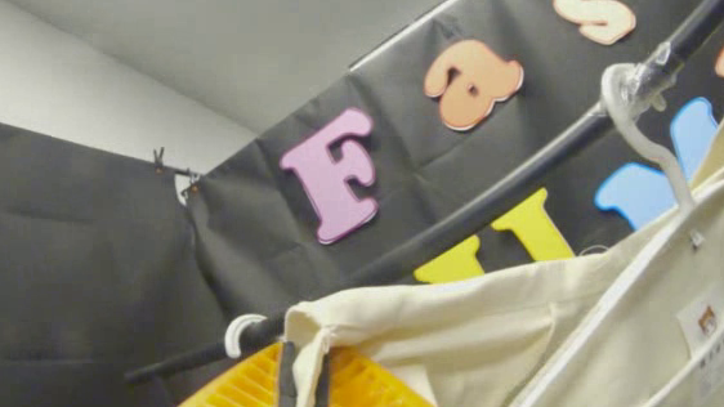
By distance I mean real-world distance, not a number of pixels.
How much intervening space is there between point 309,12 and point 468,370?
2339 mm

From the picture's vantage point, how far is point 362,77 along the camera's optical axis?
1136 millimetres

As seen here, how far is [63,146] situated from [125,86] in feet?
3.091

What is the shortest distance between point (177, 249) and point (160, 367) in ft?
2.725

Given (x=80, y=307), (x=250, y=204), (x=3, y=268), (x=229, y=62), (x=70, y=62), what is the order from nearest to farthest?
1. (x=3, y=268)
2. (x=80, y=307)
3. (x=250, y=204)
4. (x=70, y=62)
5. (x=229, y=62)

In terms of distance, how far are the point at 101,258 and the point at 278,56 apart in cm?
194.5

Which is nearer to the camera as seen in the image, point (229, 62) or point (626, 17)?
point (626, 17)

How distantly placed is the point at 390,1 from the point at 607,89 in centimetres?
234.5

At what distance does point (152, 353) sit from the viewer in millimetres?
776

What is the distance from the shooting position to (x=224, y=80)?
2424mm

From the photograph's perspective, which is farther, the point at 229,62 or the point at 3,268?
the point at 229,62

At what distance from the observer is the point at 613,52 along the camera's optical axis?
29.51 inches

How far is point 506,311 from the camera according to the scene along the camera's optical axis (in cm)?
17.7

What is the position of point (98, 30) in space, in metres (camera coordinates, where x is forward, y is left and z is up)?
(1.739, 1.446, 1.043)

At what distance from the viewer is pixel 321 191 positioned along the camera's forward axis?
107.5 cm

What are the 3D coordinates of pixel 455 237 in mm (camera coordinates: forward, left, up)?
(224, -52, -22)

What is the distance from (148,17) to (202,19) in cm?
31.0

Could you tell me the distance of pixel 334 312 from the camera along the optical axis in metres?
0.148

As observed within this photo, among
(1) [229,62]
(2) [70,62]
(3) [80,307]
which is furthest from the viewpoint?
(1) [229,62]

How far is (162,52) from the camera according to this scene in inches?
80.54

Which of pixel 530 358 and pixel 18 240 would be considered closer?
pixel 530 358

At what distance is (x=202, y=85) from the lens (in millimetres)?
2406

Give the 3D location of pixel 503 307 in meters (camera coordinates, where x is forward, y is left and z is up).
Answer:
(0.177, -0.065, -0.055)
